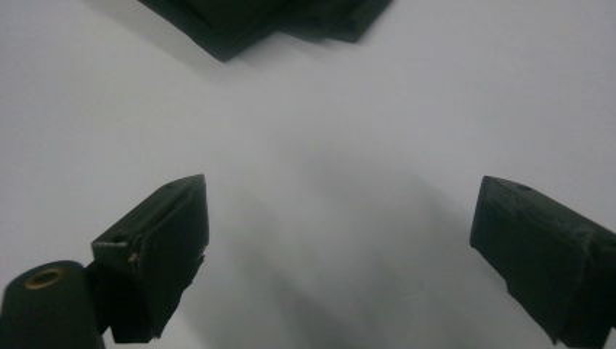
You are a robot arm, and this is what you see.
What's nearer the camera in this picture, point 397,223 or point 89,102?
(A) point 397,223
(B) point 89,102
(A) point 397,223
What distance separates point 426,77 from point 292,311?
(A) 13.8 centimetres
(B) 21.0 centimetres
(A) 13.8 centimetres
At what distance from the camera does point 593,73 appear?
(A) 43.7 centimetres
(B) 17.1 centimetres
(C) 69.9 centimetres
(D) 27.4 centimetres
(B) 17.1 centimetres
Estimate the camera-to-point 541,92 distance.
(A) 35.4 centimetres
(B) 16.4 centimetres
(B) 16.4 centimetres
